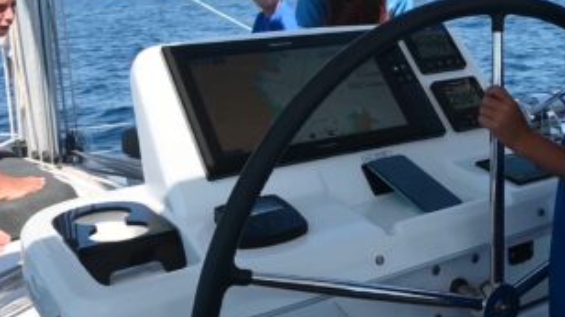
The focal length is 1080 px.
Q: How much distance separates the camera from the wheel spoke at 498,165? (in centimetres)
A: ~175.2 centimetres
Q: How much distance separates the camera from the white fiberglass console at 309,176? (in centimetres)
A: ~193.8 centimetres
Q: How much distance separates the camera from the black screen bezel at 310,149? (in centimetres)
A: ~195.3 centimetres
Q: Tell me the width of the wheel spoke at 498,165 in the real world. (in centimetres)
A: ~2.4 centimetres
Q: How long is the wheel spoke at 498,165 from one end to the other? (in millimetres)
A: ~440 millimetres
